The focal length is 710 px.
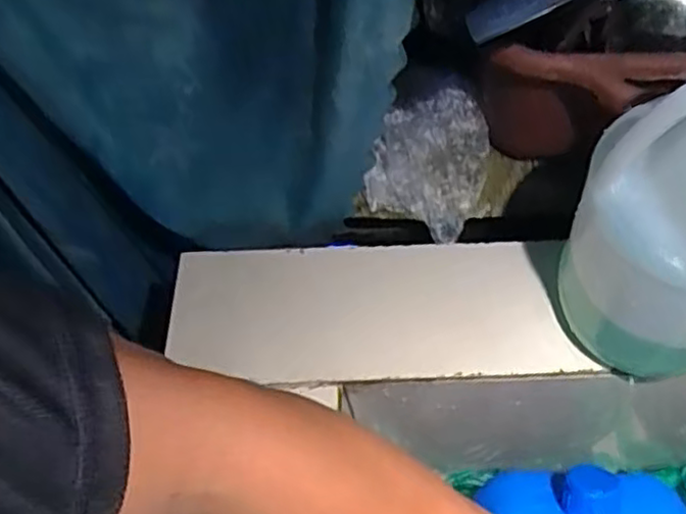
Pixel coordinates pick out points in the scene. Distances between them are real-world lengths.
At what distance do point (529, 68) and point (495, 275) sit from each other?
0.573 feet

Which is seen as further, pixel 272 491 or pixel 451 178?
pixel 451 178

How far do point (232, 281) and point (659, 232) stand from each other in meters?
0.36

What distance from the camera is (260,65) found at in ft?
2.06

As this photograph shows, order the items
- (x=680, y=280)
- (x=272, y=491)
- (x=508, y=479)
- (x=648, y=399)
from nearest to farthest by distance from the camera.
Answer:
1. (x=272, y=491)
2. (x=680, y=280)
3. (x=508, y=479)
4. (x=648, y=399)

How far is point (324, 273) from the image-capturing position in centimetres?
61.5

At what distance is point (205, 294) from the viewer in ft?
2.01

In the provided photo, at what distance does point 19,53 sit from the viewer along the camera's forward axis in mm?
613

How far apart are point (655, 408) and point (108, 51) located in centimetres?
72.3

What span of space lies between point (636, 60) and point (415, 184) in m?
0.25

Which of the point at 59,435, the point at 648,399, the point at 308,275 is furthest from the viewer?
the point at 648,399

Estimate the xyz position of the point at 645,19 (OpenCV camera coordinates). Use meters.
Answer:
(0.268, -0.211, 0.590)

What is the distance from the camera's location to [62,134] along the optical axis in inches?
26.32

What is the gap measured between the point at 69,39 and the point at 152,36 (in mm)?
67

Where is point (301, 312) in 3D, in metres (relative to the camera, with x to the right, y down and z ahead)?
(-0.032, 0.046, 0.599)

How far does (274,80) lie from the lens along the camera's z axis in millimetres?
614

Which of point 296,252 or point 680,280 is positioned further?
point 296,252

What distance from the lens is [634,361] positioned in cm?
50.9

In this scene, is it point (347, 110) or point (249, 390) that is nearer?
point (249, 390)

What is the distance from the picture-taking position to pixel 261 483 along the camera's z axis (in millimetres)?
278

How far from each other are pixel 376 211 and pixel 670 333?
0.35 meters

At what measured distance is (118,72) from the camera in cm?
66.0

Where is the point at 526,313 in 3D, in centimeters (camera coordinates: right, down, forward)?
(15.3, 4.7, 57.2)
